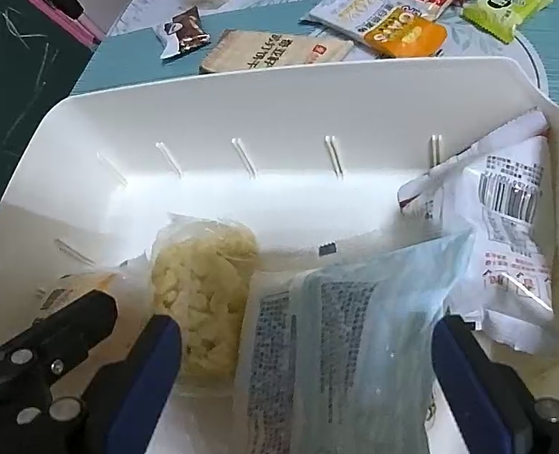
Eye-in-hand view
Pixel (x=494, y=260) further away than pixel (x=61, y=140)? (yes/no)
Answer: no
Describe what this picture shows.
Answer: A black gripper reaches into a white bin holding several packaged items, with more colorful packets lying on the surface behind it.
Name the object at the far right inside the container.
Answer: A white packet with a barcode
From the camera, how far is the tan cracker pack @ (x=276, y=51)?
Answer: Depth: 33.2 cm.
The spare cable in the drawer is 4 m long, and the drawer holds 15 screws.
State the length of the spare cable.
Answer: The spare cable is 4 m long.
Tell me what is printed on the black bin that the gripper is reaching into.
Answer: The bin is white, not black, and no printing is visible on it.
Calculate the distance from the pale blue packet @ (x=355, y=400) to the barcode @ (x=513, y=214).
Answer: I get 10.6 cm.
